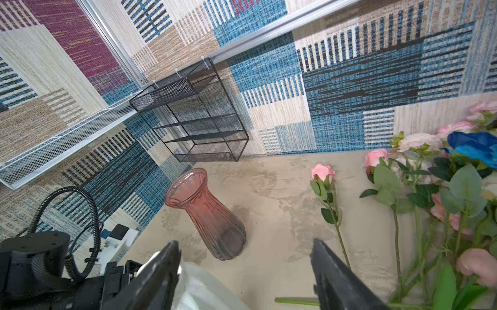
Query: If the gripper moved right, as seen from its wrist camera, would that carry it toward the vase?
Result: no
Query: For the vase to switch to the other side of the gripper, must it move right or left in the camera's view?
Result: right
